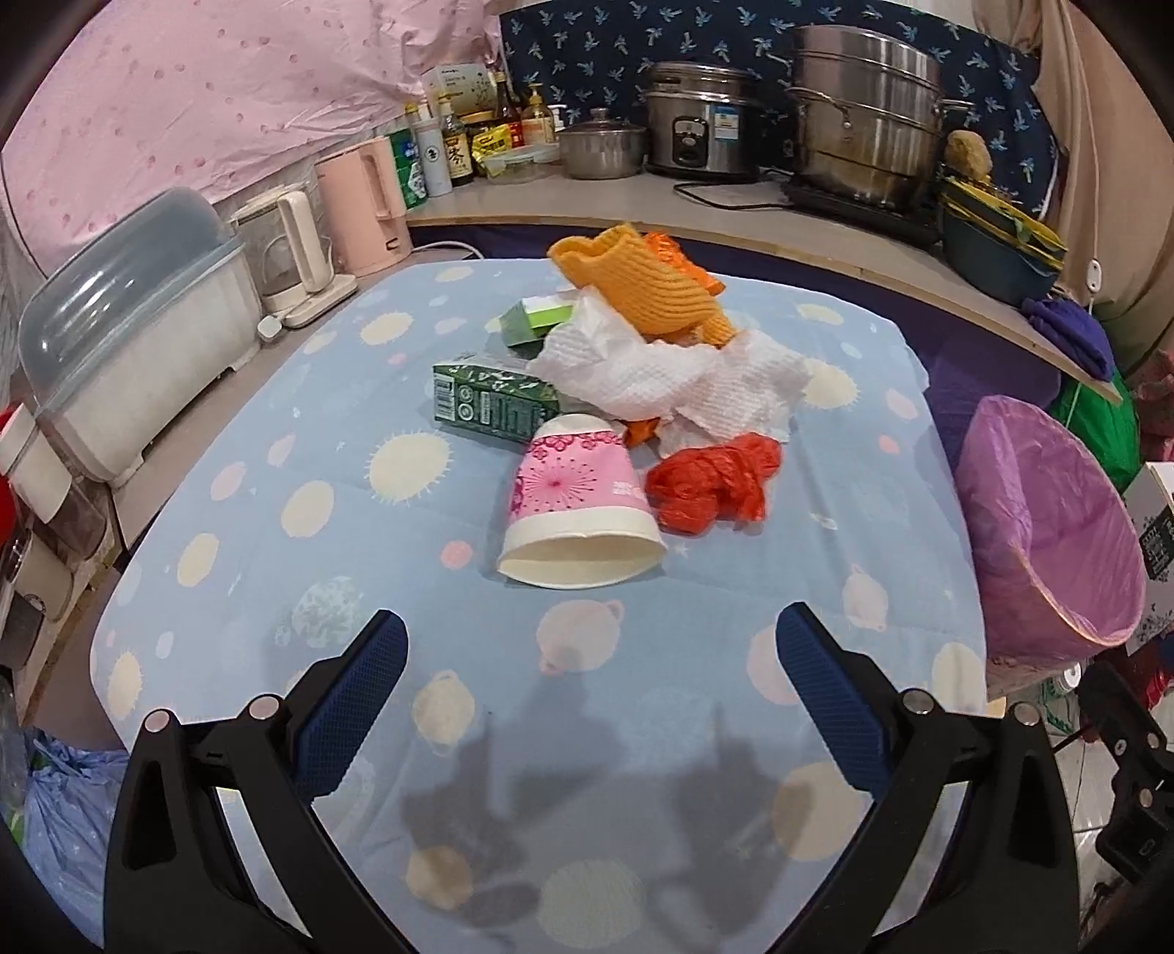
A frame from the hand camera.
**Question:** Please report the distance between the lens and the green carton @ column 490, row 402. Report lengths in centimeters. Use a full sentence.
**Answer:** Relative to the camera, the green carton @ column 490, row 402 sits at a depth of 28.6 centimeters.

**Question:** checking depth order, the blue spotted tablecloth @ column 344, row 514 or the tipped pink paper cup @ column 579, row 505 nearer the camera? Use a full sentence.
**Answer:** The nearer to the camera, of the blue spotted tablecloth @ column 344, row 514 and the tipped pink paper cup @ column 579, row 505, is the tipped pink paper cup.

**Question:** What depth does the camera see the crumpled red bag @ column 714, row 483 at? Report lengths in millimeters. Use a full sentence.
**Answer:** From the viewpoint of this photo, the crumpled red bag @ column 714, row 483 is 240 millimeters away.

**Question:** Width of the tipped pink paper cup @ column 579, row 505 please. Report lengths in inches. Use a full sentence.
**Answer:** The true width of the tipped pink paper cup @ column 579, row 505 is 3.0 inches.

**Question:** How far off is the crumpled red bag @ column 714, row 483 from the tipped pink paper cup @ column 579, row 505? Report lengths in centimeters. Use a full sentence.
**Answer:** The tipped pink paper cup @ column 579, row 505 and the crumpled red bag @ column 714, row 483 sit about 7.7 centimeters from each other.

